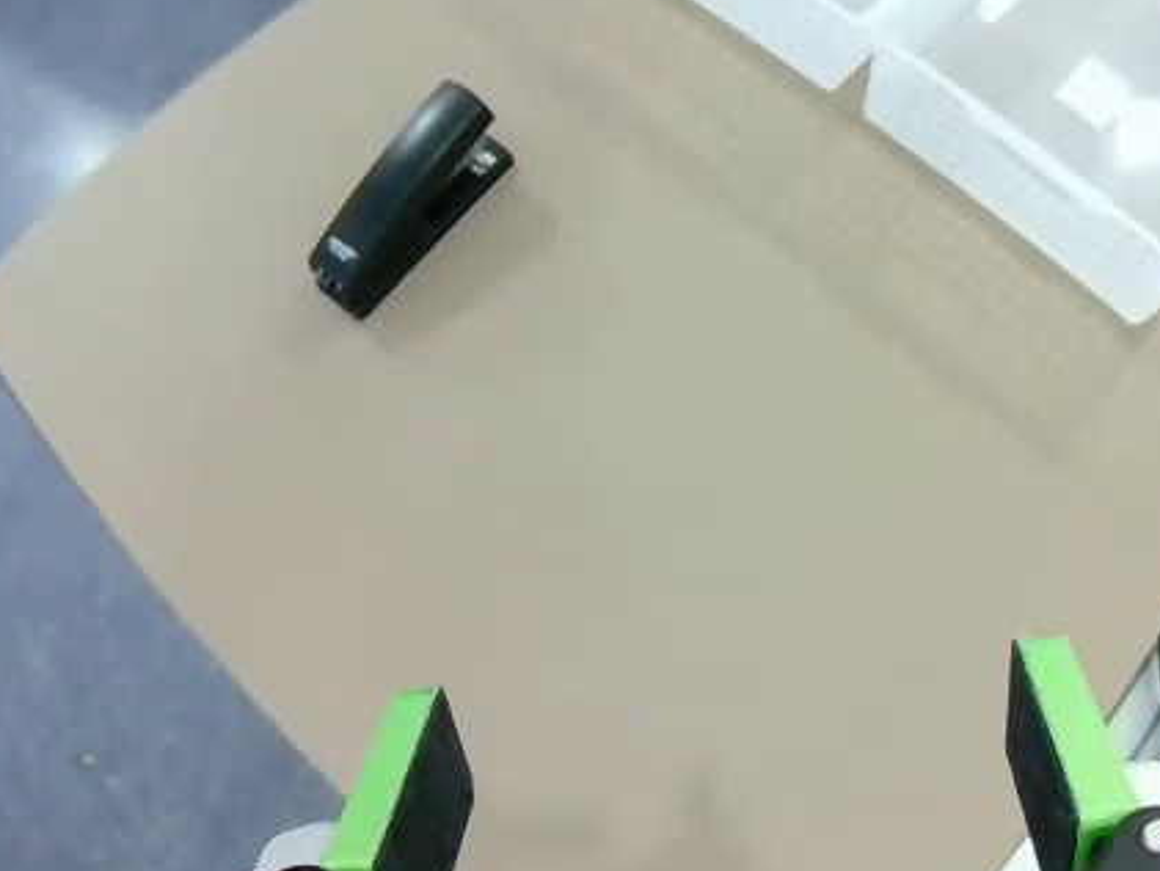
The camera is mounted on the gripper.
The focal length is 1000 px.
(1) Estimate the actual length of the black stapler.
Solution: I'd put the black stapler at 11.7 cm.
